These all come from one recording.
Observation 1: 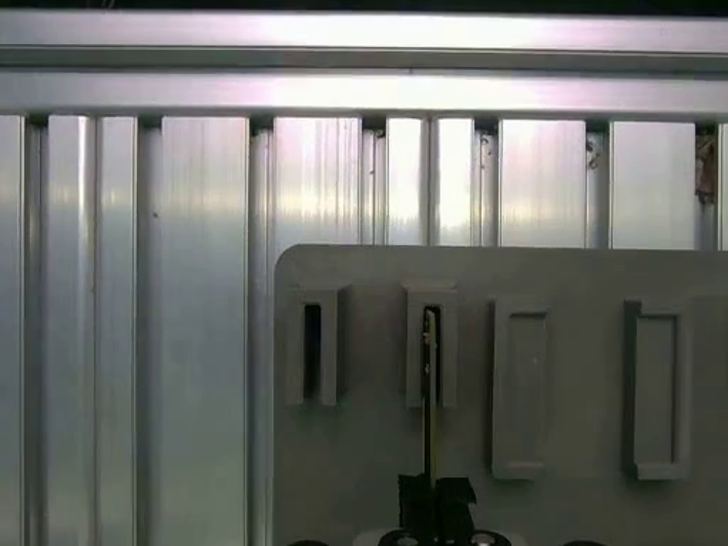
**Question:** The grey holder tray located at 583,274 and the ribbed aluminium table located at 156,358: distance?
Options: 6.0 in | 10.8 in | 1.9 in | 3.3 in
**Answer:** 6.0 in

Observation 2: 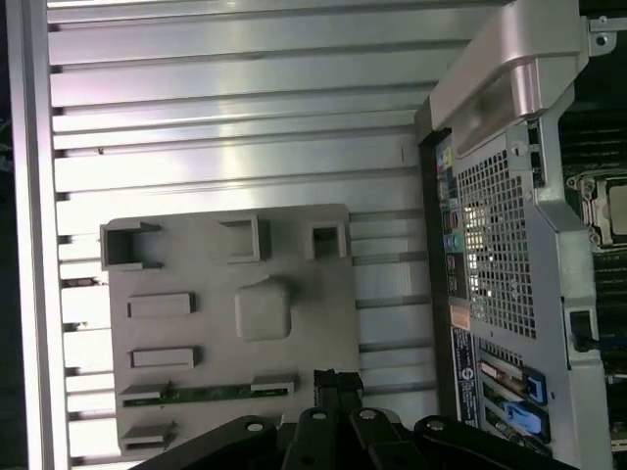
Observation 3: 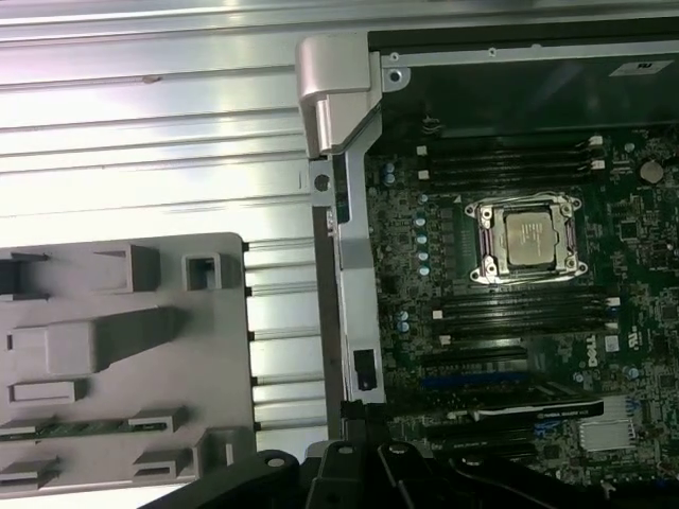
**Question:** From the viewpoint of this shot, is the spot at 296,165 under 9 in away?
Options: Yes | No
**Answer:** No

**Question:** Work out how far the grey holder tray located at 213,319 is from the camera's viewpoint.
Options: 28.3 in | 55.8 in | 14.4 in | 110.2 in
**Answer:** 14.4 in

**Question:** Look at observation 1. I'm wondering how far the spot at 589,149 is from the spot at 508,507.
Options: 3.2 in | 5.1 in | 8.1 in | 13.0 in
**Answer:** 5.1 in

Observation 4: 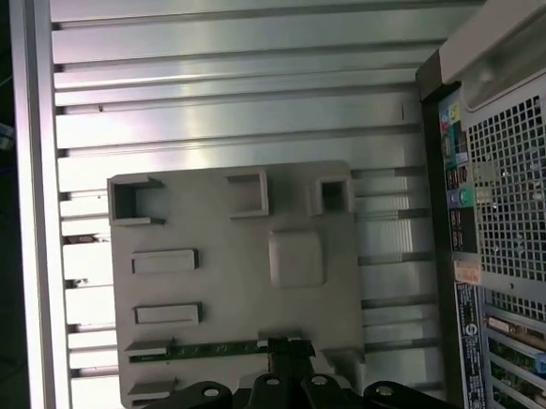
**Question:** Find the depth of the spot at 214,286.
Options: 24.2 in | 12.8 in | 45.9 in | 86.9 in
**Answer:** 12.8 in

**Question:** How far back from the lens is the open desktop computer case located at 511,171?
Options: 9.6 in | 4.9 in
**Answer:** 9.6 in

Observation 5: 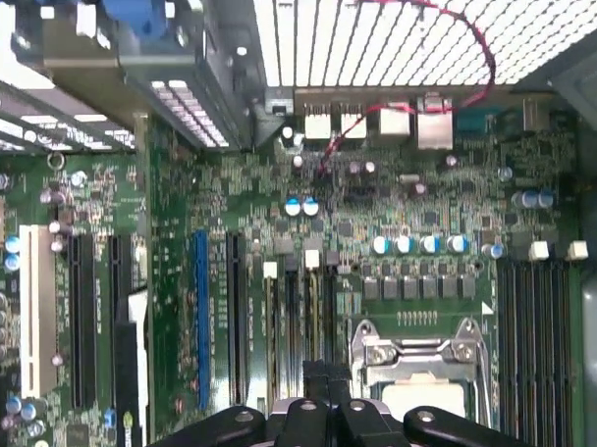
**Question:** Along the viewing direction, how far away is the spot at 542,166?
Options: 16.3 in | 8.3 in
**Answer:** 8.3 in

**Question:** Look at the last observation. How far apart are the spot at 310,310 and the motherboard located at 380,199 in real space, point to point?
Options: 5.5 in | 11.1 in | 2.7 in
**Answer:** 2.7 in

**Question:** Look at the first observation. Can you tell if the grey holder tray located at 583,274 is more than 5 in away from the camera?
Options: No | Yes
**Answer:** Yes

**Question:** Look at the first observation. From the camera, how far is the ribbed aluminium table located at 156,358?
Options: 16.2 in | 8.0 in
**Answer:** 8.0 in

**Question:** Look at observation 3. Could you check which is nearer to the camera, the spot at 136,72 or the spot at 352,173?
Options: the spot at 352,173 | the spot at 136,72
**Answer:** the spot at 352,173

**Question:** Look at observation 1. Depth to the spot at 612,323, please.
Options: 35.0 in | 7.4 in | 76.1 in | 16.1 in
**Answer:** 7.4 in

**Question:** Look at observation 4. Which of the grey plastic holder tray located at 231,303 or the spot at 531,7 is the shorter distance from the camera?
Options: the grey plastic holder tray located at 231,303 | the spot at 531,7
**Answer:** the spot at 531,7

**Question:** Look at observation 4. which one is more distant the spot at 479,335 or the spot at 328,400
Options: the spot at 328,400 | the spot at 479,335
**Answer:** the spot at 479,335

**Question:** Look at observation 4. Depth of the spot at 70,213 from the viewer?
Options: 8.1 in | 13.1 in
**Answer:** 13.1 in

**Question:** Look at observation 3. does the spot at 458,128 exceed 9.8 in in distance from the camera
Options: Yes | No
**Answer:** Yes

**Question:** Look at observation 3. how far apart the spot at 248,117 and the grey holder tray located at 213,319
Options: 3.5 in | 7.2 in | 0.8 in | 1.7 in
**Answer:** 7.2 in

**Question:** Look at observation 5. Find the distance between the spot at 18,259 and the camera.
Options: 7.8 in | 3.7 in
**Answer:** 7.8 in

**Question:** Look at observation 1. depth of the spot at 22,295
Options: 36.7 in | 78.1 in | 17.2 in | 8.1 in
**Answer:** 8.1 in

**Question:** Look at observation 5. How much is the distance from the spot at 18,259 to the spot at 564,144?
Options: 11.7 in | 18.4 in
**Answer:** 11.7 in

